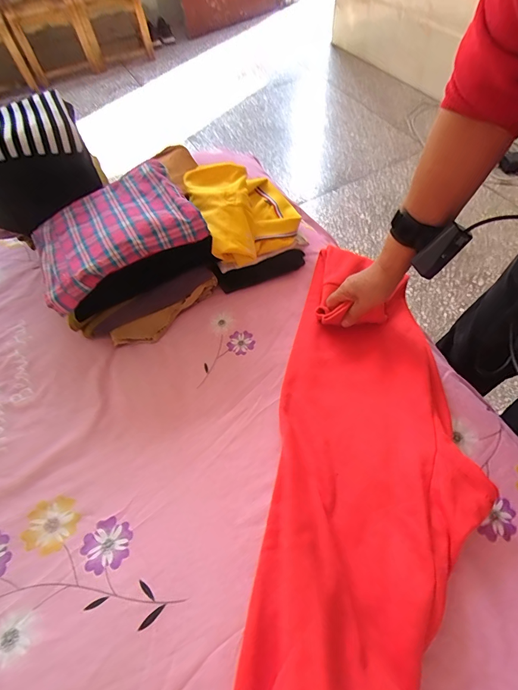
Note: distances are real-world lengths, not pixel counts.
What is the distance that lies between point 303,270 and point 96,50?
6.953 feet

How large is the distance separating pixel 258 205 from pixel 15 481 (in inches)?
23.68

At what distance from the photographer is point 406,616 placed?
1.206 ft

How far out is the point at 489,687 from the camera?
366 mm

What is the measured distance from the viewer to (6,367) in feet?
1.885

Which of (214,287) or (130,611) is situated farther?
(214,287)

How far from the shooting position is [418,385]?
52.0 cm

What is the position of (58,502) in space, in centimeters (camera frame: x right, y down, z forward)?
(-27.2, 21.4, 47.6)

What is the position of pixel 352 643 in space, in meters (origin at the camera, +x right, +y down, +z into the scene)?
(0.088, 0.283, 0.332)

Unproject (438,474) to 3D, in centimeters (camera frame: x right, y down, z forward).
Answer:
(22.7, 16.4, 44.4)

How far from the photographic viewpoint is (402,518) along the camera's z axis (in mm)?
426

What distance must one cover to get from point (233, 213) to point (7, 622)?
0.624 m

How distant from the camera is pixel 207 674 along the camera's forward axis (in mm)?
377

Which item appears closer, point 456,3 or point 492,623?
point 492,623

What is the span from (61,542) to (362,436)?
1.371ft

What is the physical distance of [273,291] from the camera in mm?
640

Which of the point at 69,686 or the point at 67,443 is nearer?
the point at 69,686

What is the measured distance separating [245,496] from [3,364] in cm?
44.9

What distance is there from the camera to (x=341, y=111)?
1810mm

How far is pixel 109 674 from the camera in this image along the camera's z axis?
1.231 feet

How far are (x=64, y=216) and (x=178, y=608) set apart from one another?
0.577 meters

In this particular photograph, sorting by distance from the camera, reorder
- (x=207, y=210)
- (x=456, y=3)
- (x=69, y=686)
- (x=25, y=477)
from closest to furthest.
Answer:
(x=69, y=686) → (x=25, y=477) → (x=207, y=210) → (x=456, y=3)

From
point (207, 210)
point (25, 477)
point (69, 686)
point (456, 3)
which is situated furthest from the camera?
point (456, 3)
